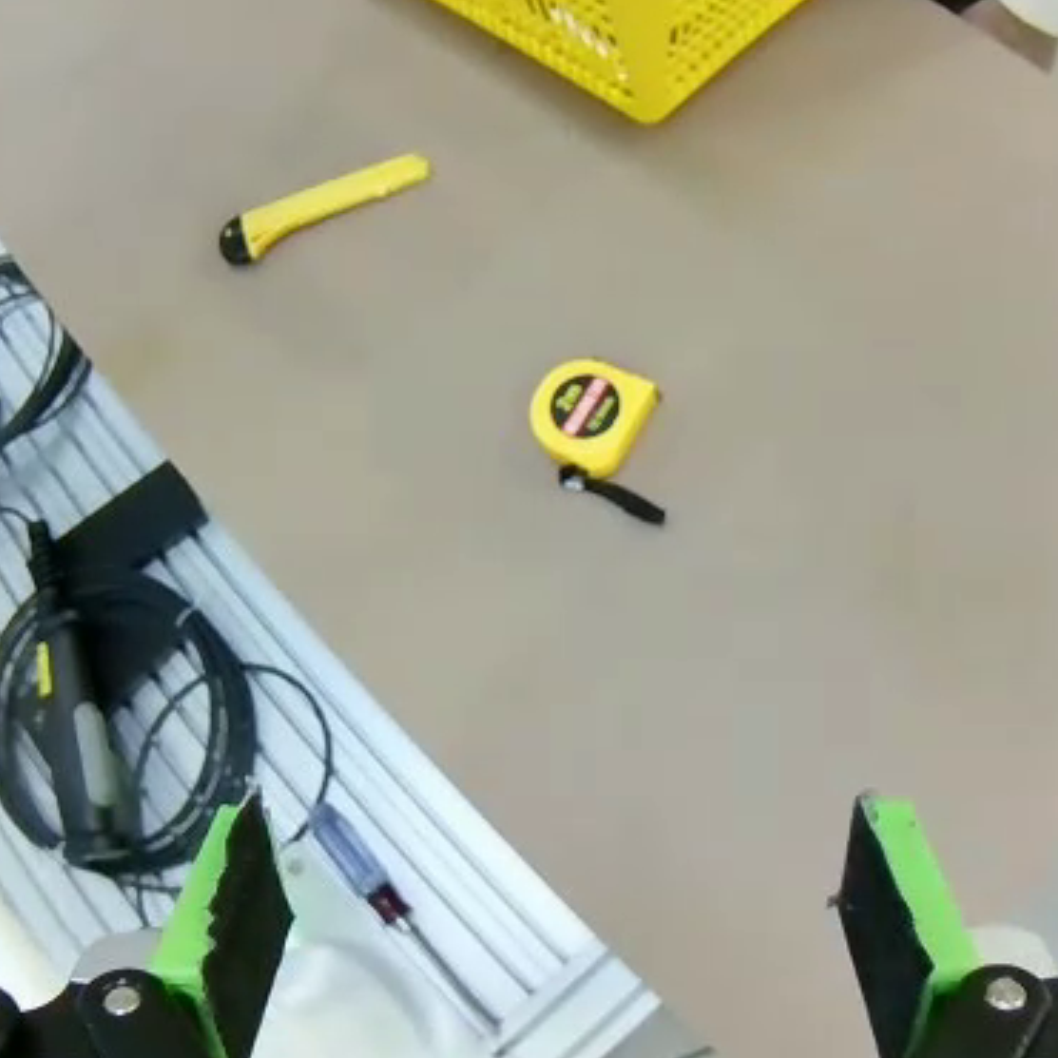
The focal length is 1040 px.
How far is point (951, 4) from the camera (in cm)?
79.9
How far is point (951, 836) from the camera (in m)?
0.473
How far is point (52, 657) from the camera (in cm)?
67.8
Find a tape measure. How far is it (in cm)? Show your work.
Location: (591, 406)
Edges: (592, 359), (598, 493)
Span in the image = √((598 - 592)² + (493 - 359)²) = 134 px
Real span ≈ 7.4 cm
Distance from the camera = focal length · real span / span in the image = 1040 · 7.4 / 134 = 57.4 cm
